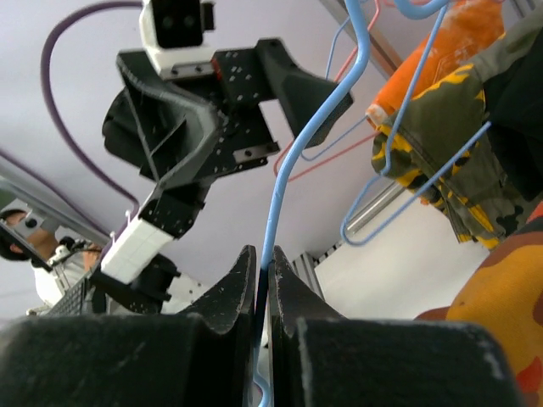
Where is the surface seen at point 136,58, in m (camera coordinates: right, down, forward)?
(-0.094, -0.103, 0.229)

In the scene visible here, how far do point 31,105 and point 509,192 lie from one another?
880mm

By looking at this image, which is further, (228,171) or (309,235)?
(309,235)

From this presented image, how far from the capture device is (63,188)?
778mm

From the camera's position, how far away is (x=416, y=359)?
0.032m

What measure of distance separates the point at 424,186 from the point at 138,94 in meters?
0.374

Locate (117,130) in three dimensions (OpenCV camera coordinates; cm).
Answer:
(-14.5, -7.2, 31.1)

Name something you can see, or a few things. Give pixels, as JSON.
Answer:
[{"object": "blue wire", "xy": [287, 174]}]

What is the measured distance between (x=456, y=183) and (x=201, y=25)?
1.225 ft

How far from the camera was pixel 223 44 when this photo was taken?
64.6 centimetres

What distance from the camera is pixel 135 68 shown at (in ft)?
0.730

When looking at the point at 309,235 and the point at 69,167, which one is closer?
the point at 69,167

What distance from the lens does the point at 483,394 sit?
0.030m

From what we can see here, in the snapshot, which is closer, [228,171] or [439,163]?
[228,171]

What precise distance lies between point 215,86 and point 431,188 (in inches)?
13.46

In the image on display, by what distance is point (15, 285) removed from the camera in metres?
2.401

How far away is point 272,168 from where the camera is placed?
779 mm

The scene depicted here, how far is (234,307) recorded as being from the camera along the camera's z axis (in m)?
0.080
